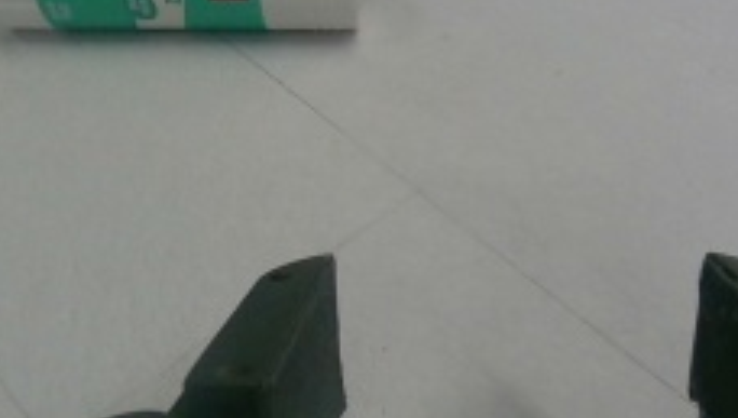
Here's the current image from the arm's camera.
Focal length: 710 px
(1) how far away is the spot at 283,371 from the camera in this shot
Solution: ~7.3 cm.
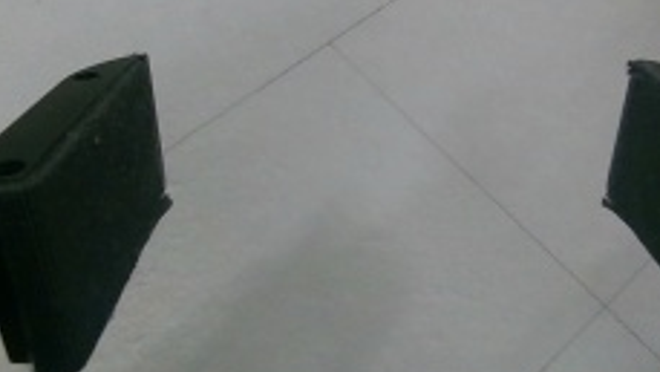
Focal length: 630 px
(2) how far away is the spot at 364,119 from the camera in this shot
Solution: ~15.5 cm.
